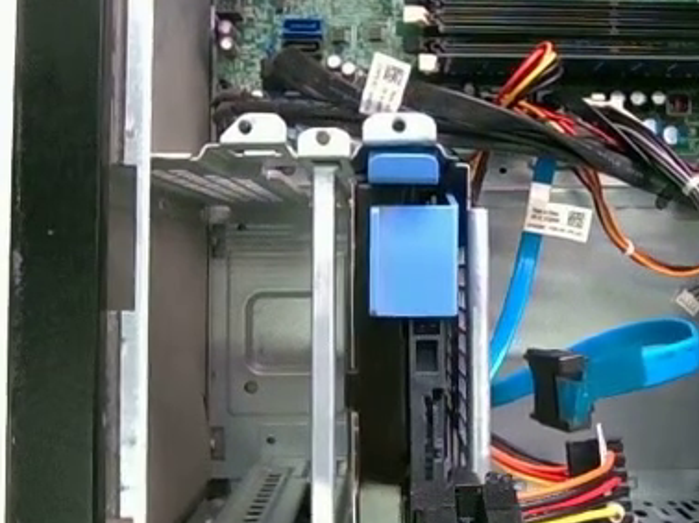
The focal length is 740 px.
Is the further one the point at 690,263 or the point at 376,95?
the point at 690,263

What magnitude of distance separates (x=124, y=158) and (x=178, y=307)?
0.115 meters

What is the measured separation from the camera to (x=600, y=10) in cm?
30.2

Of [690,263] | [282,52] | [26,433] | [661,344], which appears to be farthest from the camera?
[690,263]

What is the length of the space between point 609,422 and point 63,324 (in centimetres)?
24.9

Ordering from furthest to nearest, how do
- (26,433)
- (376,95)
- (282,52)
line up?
(282,52) > (376,95) > (26,433)

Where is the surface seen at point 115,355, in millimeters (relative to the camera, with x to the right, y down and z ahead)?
(-50, 20, 164)

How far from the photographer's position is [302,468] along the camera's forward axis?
310 mm

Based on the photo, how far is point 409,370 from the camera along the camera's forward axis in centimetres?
17.7

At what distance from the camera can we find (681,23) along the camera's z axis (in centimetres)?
29.9

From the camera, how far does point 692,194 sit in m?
0.241

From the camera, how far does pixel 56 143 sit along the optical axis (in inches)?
6.27

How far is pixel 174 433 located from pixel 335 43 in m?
0.170

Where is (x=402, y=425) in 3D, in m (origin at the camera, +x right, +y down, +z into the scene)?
(0.013, 0.039, 0.177)

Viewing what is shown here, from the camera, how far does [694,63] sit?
281 millimetres

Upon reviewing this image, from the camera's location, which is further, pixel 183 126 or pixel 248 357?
pixel 248 357

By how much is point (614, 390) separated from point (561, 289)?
0.130m

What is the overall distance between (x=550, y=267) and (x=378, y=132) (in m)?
0.178

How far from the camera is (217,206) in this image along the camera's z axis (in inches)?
12.48

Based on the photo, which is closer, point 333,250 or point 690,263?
point 333,250

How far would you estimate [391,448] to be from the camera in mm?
177

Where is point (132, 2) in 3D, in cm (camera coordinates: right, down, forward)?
(-4.8, -5.7, 16.5)

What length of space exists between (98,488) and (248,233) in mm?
176
